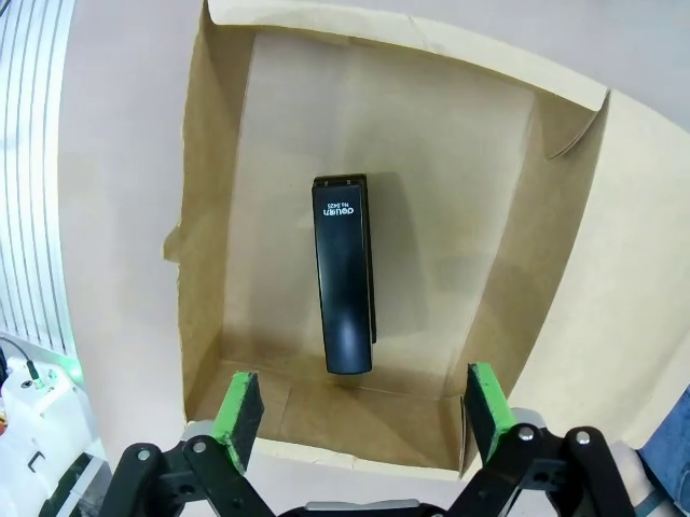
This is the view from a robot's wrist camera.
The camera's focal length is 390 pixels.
Distance from the box @ (216, 215) to the stapler @ (345, 274) (millimetres)? A rough figure will do. Return JSON.
Answer:
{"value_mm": 85}
Depth of the stapler @ (345, 274) from the viewer (millimetres)? A rough figure will do. Return JSON.
Answer:
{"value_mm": 217}
what is distance between point (499, 420) and point (281, 57)
Give it in millimetres. A rough figure will do. Return JSON.
Answer:
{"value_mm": 223}
Estimate how far point (433, 319) lies from point (486, 109) in the physical scene. Give it in millimetres. A rough figure will do. Return JSON.
Answer:
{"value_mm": 147}
Estimate the distance from the camera to the box @ (216, 215). Give it in millimetres. A rough figure will do. Return JSON.
Answer:
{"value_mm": 223}
how much further is point (543, 83) than point (499, 420) from the cam
Give it in millimetres. A rough figure will do. Return JSON.
Answer:
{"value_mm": 37}
I want to know how far point (514, 251) is from point (543, 83). Give it in millimetres. A rough figure will do. Return JSON.
Answer:
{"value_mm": 112}
Where along the depth axis is point (514, 251), counting from the camera (millimetres)? A rough figure will do. Return JSON.
Answer:
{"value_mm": 222}
